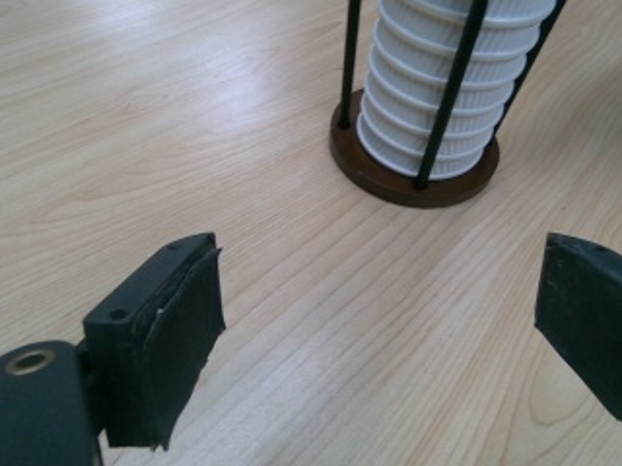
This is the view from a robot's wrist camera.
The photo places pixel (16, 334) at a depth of 18.4 cm.
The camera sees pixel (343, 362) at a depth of 18.3 cm.
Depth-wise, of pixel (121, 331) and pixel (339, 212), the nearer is pixel (121, 331).
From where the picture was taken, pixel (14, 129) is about 26.0 cm away.
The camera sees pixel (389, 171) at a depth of 24.0 cm.
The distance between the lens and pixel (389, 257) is 21.8 cm.
